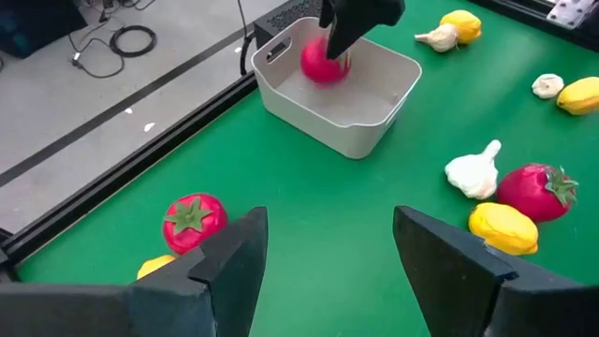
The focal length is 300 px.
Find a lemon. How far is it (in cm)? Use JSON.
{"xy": [498, 224], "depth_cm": 32.1}
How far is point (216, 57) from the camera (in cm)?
183.7
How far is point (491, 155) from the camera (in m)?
0.35
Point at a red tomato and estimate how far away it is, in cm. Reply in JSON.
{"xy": [197, 214], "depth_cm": 29.9}
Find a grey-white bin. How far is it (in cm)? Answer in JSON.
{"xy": [343, 112], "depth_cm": 45.3}
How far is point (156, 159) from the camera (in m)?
0.41
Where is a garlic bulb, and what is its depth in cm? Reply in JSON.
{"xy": [471, 171], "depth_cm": 36.0}
